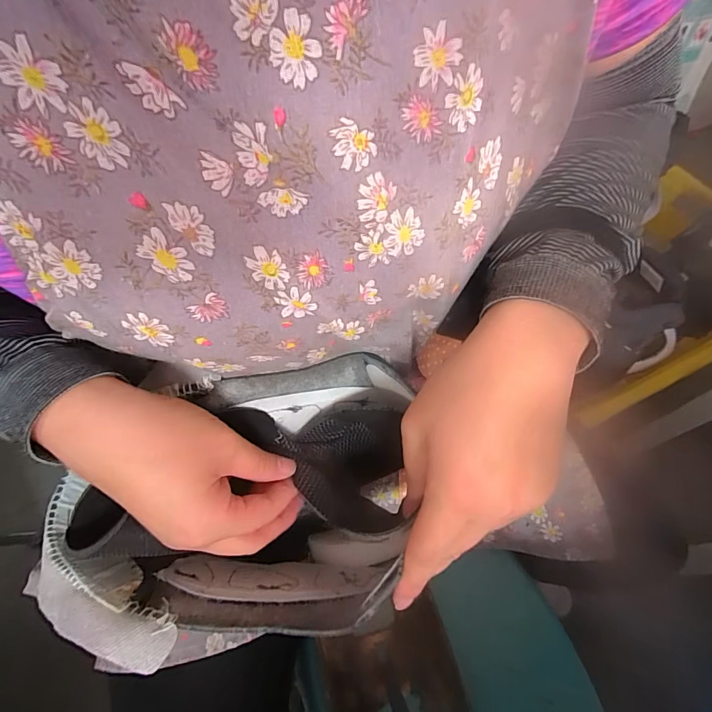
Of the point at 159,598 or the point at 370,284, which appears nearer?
the point at 370,284

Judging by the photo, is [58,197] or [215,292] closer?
[58,197]

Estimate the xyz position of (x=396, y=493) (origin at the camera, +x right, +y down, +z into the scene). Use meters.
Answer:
(0.036, 0.125, 0.375)

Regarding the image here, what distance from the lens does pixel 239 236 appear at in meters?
0.166

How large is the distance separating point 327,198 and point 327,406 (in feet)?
0.545

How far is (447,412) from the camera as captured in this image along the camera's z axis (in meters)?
0.202

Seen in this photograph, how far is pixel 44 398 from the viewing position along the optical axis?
19.1cm

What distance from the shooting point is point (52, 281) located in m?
0.170

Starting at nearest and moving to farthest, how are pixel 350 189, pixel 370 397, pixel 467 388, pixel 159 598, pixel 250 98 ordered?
pixel 250 98
pixel 350 189
pixel 467 388
pixel 159 598
pixel 370 397

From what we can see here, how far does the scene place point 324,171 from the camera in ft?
0.526

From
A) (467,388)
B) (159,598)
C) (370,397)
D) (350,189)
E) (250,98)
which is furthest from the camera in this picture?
(370,397)

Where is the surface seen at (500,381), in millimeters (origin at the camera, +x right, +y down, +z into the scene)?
(68, 12, 197)

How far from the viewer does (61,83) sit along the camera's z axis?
0.427 feet

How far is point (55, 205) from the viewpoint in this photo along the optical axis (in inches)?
5.89

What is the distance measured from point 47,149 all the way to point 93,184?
1.6 centimetres

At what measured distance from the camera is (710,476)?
3.656 feet

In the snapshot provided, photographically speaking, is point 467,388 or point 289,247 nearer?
point 289,247

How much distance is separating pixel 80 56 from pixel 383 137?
0.102 m

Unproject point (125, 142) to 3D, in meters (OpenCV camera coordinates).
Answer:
(-0.078, -0.072, 0.141)

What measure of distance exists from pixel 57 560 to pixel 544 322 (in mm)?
305

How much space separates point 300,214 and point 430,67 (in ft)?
0.237

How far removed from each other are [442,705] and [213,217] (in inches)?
19.53

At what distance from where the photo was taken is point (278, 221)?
0.173 meters
